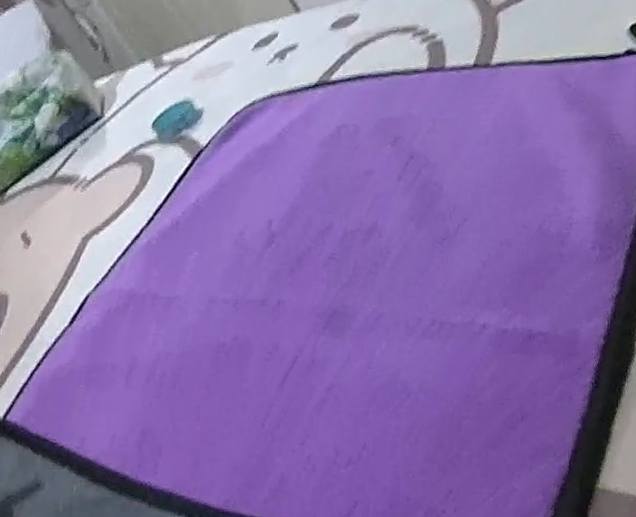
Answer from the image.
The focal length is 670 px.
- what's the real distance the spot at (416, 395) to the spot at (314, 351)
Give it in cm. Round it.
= 5
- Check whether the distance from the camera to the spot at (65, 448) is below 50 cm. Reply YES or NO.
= YES
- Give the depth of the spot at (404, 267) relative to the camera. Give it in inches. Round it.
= 11
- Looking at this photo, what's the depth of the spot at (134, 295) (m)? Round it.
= 0.36
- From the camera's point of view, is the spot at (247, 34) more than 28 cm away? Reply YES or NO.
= YES
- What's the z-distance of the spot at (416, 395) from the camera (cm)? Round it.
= 23
